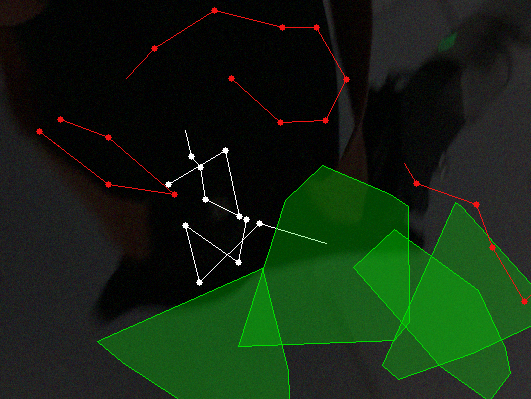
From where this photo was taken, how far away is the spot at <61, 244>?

55.6 cm

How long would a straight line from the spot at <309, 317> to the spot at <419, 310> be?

18.6 cm

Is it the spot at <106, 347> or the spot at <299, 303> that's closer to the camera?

the spot at <106, 347>

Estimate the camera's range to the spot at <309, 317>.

89.1 cm

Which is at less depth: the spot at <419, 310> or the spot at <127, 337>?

the spot at <127, 337>

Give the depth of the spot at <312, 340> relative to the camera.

86.8 cm

